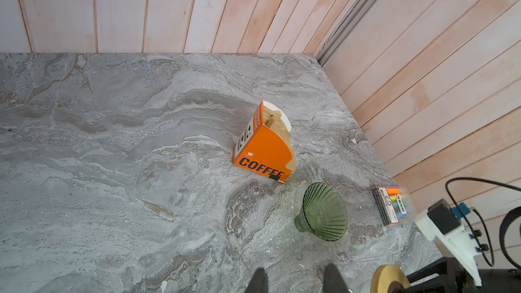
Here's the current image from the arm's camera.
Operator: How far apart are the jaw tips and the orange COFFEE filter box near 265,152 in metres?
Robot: 0.337 m
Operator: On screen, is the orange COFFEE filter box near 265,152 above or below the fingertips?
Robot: above
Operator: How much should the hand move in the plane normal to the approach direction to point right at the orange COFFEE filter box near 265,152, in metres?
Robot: 0.049 m left / 0.122 m down
